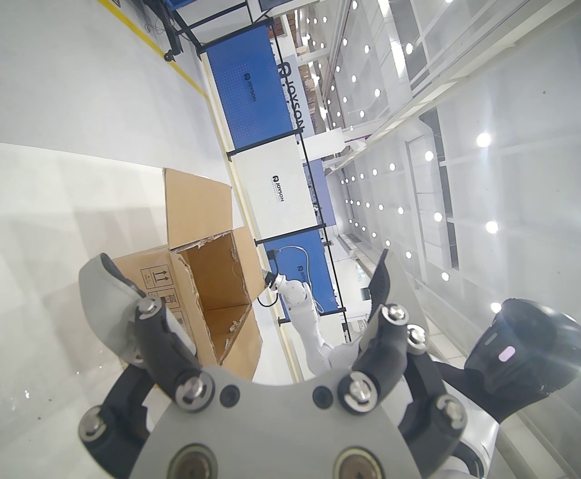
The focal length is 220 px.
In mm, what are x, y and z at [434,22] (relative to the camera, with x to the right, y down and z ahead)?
(2704, -3813, 3346)

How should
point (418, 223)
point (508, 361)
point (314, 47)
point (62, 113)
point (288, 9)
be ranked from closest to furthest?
point (508, 361) → point (62, 113) → point (288, 9) → point (418, 223) → point (314, 47)

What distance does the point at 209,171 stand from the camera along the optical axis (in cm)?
242.2

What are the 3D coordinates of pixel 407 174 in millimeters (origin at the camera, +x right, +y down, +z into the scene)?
(3284, -1728, 5389)

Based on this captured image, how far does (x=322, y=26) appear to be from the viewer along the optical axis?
19.998 feet

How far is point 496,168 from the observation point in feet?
11.331

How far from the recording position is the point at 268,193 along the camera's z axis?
319.4cm

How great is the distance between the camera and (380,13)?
409.9 cm

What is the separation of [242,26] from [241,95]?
0.811 meters

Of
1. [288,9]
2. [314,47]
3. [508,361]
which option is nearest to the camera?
[508,361]

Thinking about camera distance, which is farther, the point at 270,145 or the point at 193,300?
the point at 270,145

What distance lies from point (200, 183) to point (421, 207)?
627.2 centimetres

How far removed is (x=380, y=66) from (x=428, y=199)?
337.9cm

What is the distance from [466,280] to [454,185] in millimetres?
2067

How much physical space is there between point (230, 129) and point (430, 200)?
477.9 centimetres

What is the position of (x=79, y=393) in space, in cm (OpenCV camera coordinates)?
(-27.3, 20.8, 27.3)

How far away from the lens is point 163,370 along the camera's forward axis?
0.223 feet

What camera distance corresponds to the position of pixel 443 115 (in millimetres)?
4217

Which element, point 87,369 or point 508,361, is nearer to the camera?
point 87,369

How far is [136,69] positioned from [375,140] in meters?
5.912

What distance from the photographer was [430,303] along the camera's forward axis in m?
5.529

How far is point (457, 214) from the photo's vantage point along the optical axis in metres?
4.431

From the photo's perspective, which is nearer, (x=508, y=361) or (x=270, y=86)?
(x=508, y=361)
